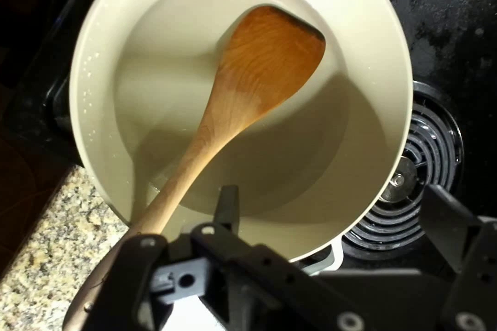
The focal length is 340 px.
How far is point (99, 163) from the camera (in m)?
0.23
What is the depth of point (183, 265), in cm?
11.2
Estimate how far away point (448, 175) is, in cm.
44.4
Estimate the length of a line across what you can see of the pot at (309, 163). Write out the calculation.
Physical span ≈ 24.6 cm
Edges: (73, 130), (407, 130)
Apparent span = 407 − 73 = 334 px
